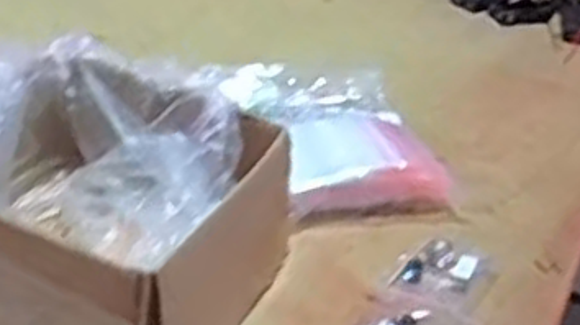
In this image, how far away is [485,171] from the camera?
0.771 meters

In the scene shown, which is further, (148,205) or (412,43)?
(412,43)

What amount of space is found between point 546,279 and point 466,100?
0.819 feet

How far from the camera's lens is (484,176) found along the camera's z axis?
763 mm

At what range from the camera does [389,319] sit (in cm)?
58.5

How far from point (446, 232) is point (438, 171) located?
0.177 feet

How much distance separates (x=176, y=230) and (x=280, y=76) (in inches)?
9.61

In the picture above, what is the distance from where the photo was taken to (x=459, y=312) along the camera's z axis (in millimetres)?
609

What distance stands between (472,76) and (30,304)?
51.9 centimetres

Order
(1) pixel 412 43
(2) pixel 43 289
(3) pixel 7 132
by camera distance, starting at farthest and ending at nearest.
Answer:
(1) pixel 412 43, (3) pixel 7 132, (2) pixel 43 289

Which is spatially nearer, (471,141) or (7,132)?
(7,132)

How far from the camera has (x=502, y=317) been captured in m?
0.611

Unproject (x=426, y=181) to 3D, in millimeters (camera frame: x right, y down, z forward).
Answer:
(94, 13, 706)

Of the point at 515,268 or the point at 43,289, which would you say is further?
the point at 515,268

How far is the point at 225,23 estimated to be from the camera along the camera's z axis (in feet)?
3.145

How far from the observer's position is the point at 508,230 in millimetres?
701

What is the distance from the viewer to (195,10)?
98.5 cm

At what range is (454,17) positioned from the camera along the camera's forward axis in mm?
1019

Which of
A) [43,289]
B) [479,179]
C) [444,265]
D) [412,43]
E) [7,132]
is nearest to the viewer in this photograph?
[43,289]

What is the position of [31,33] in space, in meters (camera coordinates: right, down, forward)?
(-0.233, -0.116, 0.921)

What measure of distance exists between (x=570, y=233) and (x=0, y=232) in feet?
1.283

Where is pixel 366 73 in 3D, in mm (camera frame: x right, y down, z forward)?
(62, -73, 846)

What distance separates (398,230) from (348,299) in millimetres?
82
